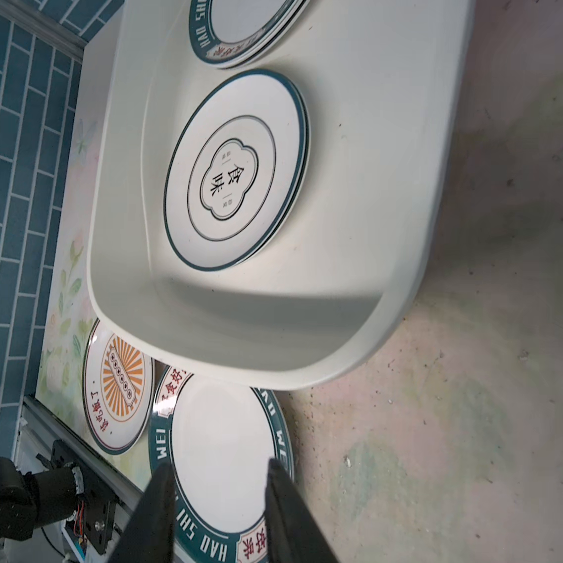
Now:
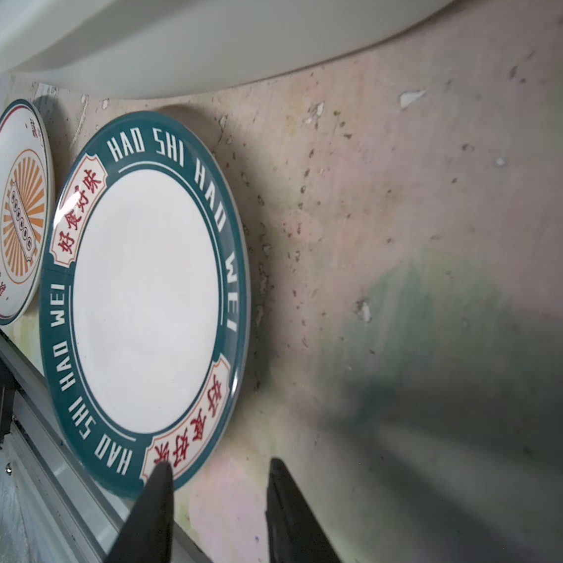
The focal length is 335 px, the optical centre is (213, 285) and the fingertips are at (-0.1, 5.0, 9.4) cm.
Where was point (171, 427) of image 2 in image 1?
[252, 528]
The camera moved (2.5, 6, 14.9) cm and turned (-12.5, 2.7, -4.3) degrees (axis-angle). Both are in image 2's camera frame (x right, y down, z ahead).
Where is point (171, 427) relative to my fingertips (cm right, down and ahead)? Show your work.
In image 1: (252, 528)
Lens distortion: small
Without the rotation = (252, 528) rotated by (12.5, -2.7, 4.3) degrees = (219, 431)
Shift in x = 219 − 171 = 48 px
Pixels from centre = 219 − 213 = 6 px
Depth = (focal length × move right − pixels from centre × move ahead) / shift = (335 × 2.5 − 6 × 14.9) / 48 = (837.5 − 89.4) / 48 = 748.1 / 48 = 15.6 cm
Right of the camera ≈ -2.0 cm
Down from the camera ≈ 6.2 cm
Offset = (right, down, depth) − fingertips = (-2.0, 6.2, 15.6) − (-0.1, 5.0, 9.4) = (-1.9, 1.2, 6.2) cm
Between the fingers? no
